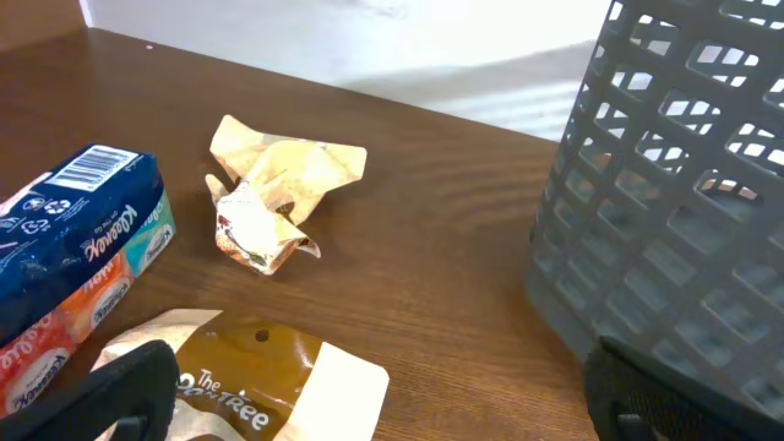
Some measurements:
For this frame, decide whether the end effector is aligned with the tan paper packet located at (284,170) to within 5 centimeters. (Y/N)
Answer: N
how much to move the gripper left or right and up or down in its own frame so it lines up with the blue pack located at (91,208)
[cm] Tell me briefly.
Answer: You'd move 17.2 centimeters to the left and 2.1 centimeters down.
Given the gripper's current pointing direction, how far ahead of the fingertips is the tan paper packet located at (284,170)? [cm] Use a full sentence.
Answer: Along the gripper's pointing direction, the tan paper packet located at (284,170) lies ahead of the fingertips by 24.4 centimeters.
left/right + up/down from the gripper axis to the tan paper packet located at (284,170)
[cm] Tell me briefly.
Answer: Go 9.0 centimeters to the left and 3.6 centimeters down.
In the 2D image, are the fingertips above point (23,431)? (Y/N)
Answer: Y.
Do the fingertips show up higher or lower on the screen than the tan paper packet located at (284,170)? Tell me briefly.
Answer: In the shot, the fingertips appear lower than the tan paper packet located at (284,170).
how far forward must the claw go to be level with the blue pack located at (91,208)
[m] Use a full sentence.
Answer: The along-axis distance from the fingertips to the blue pack located at (91,208) works out to 0.134 meters.
